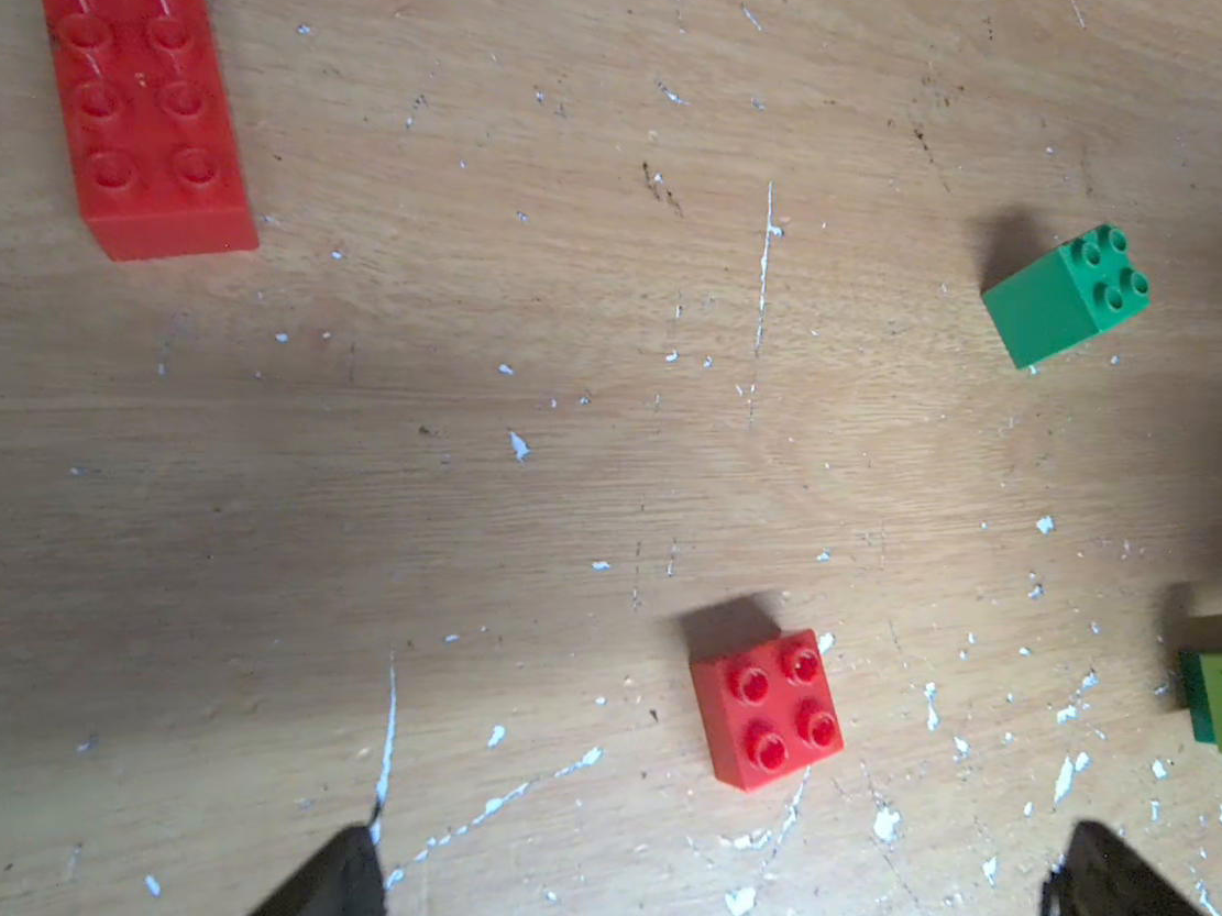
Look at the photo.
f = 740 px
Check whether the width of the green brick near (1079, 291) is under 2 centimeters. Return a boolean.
False
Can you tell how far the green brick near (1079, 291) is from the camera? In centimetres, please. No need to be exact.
Depth: 26 centimeters.
